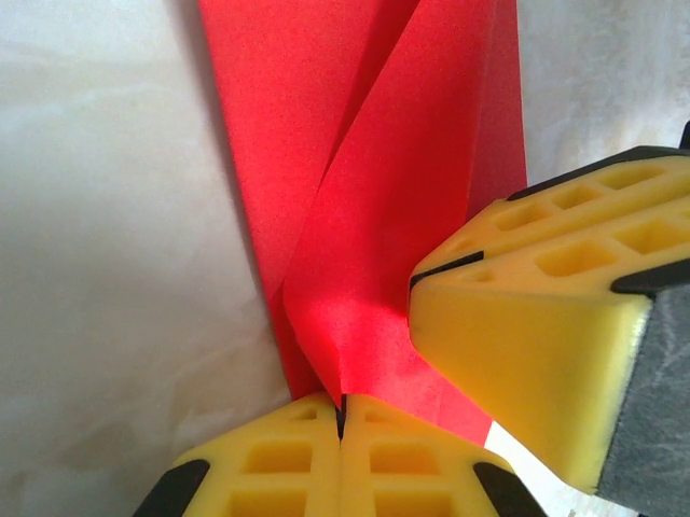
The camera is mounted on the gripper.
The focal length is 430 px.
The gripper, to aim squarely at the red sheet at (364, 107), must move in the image up.
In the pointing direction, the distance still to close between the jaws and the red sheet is 2 cm.
